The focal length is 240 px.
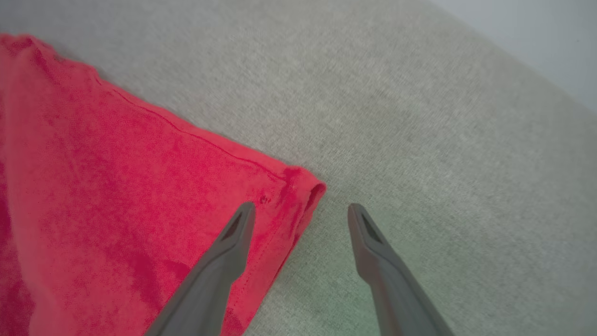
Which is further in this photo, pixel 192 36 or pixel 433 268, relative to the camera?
pixel 192 36

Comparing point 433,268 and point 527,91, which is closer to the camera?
point 433,268

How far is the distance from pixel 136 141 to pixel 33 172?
0.233 ft

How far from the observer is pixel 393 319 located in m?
0.059

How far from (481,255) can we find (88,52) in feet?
1.059

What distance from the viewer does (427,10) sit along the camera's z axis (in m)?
0.218

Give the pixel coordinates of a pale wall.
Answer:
[542,34]

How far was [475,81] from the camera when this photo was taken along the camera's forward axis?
0.619ft

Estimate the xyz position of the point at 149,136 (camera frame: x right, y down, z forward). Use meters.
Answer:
(-0.102, -0.022, 0.162)

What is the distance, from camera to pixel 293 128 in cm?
16.5

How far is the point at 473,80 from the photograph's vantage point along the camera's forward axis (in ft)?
0.620

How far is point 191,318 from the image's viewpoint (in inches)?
2.15

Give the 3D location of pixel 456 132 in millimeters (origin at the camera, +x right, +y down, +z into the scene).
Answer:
(113, -25, 170)

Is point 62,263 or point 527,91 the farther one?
point 527,91

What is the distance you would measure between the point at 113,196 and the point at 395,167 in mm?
186

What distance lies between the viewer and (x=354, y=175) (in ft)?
0.509

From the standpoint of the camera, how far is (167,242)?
0.461 feet

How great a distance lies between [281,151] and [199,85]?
0.080 m
